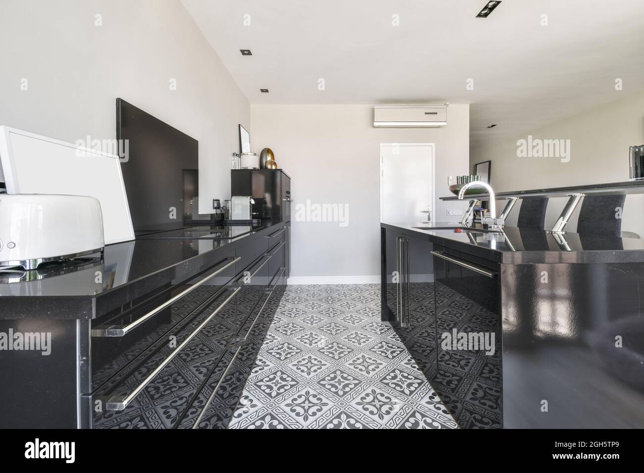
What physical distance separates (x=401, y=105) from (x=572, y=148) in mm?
3565

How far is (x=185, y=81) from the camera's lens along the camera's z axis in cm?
252

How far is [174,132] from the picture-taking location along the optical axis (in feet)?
7.30

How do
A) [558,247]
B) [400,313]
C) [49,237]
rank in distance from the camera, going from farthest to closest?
[400,313], [558,247], [49,237]

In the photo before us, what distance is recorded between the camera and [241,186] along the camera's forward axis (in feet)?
12.7

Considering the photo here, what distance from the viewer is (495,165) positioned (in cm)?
794

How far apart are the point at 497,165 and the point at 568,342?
8067 mm

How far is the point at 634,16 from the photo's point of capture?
2811 millimetres

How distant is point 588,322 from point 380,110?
420 centimetres

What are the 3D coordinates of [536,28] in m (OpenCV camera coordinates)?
(2.07, -2.02, 2.95)

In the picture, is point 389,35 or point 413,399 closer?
point 413,399

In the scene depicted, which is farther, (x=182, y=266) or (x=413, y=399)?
(x=413, y=399)

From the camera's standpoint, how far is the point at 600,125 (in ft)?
16.6

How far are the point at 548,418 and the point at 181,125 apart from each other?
2.79 meters

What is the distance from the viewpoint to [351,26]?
2.89m

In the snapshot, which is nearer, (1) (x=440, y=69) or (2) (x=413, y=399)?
(2) (x=413, y=399)

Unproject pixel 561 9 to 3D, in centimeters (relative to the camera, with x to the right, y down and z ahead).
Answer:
(211, -201, 269)

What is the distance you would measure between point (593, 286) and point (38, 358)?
1481mm

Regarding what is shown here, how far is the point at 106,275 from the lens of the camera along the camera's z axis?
69 cm

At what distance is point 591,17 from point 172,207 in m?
4.04

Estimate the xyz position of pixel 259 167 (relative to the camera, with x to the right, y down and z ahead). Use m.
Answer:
(-0.91, -1.01, 4.48)

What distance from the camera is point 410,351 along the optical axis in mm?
2230

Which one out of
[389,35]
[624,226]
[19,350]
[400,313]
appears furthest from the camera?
[624,226]
